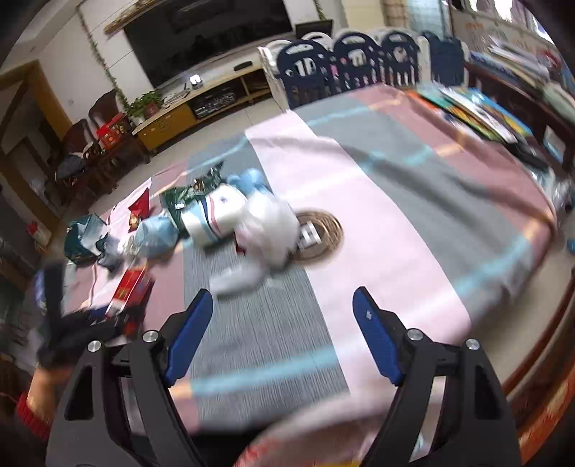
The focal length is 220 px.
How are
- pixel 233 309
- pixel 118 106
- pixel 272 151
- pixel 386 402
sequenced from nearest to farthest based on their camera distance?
pixel 386 402, pixel 233 309, pixel 272 151, pixel 118 106

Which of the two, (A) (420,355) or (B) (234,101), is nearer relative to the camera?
(A) (420,355)

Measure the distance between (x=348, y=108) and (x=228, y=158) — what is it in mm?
290

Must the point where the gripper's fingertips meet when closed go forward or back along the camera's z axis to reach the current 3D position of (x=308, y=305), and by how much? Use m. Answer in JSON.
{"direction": "forward", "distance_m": 0.078}

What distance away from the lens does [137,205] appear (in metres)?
0.37

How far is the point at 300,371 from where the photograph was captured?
170 millimetres

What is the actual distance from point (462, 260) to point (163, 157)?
236.2 cm

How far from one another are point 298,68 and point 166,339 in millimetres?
1495

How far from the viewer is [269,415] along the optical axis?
14.9 cm

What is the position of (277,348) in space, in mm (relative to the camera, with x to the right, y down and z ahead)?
(-7, 109, 189)

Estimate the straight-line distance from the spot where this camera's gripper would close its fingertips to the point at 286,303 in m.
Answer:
0.09

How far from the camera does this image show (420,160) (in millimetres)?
267

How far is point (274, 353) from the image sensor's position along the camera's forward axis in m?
0.19

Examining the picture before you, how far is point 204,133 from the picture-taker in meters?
1.89

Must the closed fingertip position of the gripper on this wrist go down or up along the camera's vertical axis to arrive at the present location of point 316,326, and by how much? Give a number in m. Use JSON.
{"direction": "down", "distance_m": 0.050}

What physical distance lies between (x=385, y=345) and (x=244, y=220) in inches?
7.06

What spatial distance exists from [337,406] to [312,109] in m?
0.55

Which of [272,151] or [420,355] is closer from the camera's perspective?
[420,355]

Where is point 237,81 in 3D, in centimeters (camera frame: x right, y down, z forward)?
(-46.6, -149.5, 178.0)

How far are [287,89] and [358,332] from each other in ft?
4.75

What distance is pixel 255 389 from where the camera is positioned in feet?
0.55

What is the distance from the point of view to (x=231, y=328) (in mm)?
212

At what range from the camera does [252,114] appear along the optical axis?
5.962ft

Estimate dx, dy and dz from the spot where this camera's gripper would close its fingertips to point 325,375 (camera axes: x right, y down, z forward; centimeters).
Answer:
(3.4, 8.8, 3.3)

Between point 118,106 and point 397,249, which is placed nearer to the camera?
point 397,249

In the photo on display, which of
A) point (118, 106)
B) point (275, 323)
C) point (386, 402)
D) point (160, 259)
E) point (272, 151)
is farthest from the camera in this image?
point (118, 106)

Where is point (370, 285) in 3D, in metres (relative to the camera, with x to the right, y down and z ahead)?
(0.084, 0.051, 0.201)
